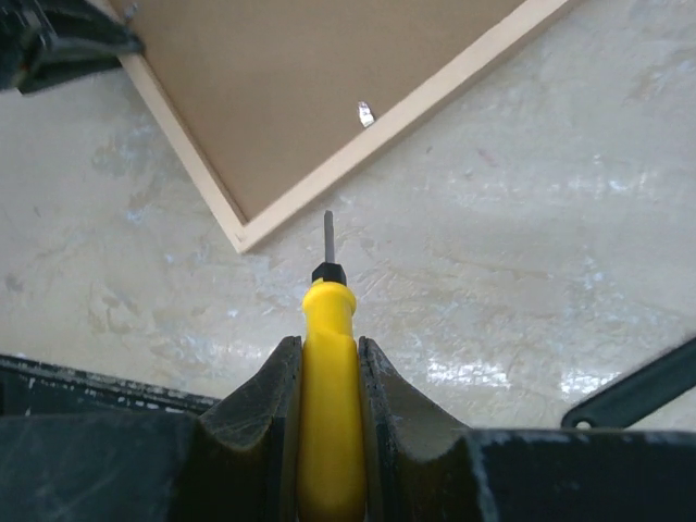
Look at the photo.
Q: How far apart, point to point, are the surface at [374, 97] and the surface at [218, 360]?
A: 23 cm.
Q: Assess if the surface at [216, 337] is at a larger distance from the camera than the surface at [336, 322].
A: Yes.
Q: What is the distance between the camera and the surface at [139, 253]?
A: 38 cm.
Q: Pick the farther one: the surface at [66, 272] or the surface at [356, 436].
A: The surface at [66, 272].
Q: Give me the depth of the surface at [218, 360].
A: 37 cm.
Q: Determine whether the surface at [374, 97] is positioned at a distance of less than 10 cm from the camera.
A: No.
